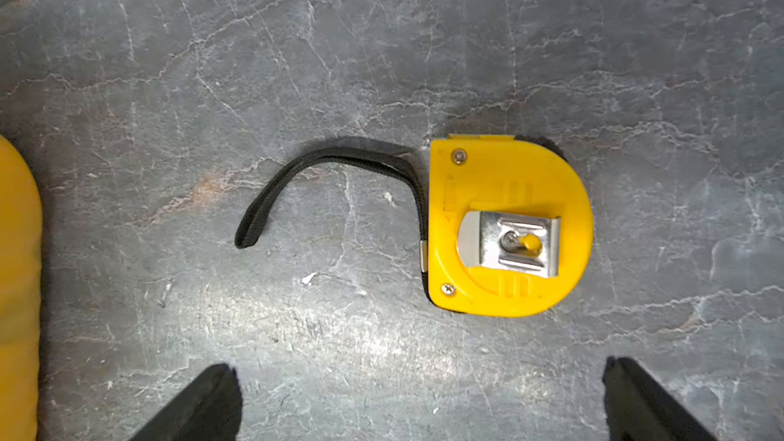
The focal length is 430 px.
The off-center distance of the flat-lying yellow round-cased tape measure at pixel column 504, row 218 from the gripper centerline is 0.027 m right.
The approach-axis offset between the TCP and the flat-lying yellow round-cased tape measure at pixel column 504, row 218 is 0.055 m.
The gripper's vertical error to the flat-lying yellow round-cased tape measure at pixel column 504, row 218, expressed in its own frame, is 0.008 m up.
